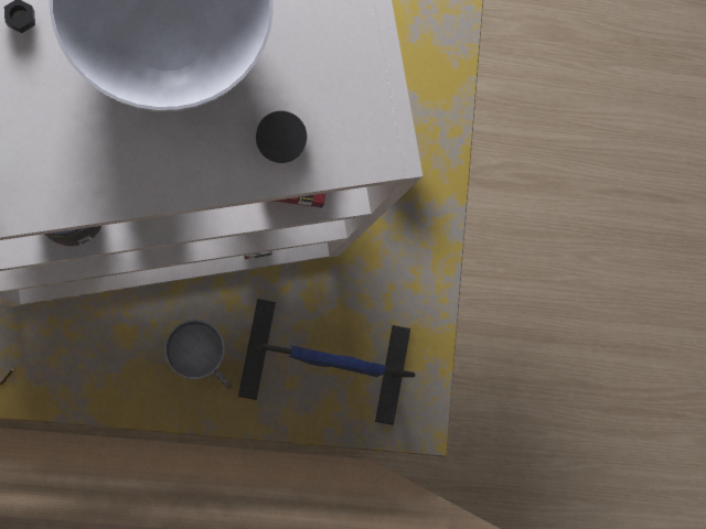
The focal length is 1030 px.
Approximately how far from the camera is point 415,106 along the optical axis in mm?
1744

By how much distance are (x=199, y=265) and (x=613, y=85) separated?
1.505 meters

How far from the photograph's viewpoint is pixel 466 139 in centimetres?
175.0

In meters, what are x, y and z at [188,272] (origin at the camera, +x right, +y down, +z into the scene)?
(-0.263, 0.013, 1.646)

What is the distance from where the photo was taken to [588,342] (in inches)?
104.04

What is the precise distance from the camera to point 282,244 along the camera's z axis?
1.446 meters

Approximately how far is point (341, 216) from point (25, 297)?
63.2 cm

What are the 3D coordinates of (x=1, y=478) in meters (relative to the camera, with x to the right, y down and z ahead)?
(-0.484, 0.296, 1.421)

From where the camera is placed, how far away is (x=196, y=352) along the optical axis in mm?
1648

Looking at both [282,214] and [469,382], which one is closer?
[282,214]

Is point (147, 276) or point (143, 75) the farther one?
point (147, 276)

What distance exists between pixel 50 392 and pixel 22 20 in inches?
30.81

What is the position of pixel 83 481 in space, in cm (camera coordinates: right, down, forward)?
(-38.9, 31.3, 148.6)

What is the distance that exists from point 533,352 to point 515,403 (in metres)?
0.139

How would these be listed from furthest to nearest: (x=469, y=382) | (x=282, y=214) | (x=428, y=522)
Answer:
(x=469, y=382)
(x=428, y=522)
(x=282, y=214)

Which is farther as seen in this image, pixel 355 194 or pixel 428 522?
pixel 428 522

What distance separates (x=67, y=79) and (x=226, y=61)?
0.152 metres

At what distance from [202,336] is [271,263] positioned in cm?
16.1

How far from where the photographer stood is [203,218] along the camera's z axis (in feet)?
3.972

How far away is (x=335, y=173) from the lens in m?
1.009

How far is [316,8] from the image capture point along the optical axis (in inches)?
40.32

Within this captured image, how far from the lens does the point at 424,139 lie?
1740mm

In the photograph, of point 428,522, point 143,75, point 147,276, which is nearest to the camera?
point 143,75
